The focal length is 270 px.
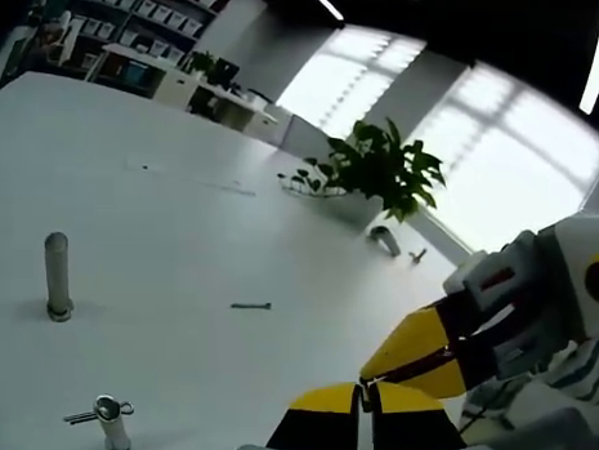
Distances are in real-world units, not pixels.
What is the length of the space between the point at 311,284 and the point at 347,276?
0.395 ft

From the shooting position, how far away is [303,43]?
3925 mm

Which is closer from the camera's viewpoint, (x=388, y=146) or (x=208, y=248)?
(x=208, y=248)

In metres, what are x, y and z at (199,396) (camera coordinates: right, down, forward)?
(-0.082, 0.120, 0.164)

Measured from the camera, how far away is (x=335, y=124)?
3210 millimetres

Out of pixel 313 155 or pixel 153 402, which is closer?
pixel 153 402

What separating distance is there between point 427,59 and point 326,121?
1.46m

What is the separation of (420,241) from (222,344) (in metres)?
1.52

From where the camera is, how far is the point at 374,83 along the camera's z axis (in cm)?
295.0

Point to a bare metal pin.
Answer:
[57,275]

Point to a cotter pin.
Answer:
[97,409]

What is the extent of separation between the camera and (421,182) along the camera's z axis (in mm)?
784

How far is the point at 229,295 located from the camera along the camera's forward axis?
11.14 inches

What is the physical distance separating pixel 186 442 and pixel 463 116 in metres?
2.88

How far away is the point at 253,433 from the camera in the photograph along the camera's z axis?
156 mm

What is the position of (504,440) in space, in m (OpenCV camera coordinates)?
(0.216, 0.238, 0.165)

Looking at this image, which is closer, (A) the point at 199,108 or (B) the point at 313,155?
(B) the point at 313,155

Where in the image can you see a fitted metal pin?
[115,428]

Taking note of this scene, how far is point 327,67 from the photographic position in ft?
11.44

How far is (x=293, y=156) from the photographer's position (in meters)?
1.38
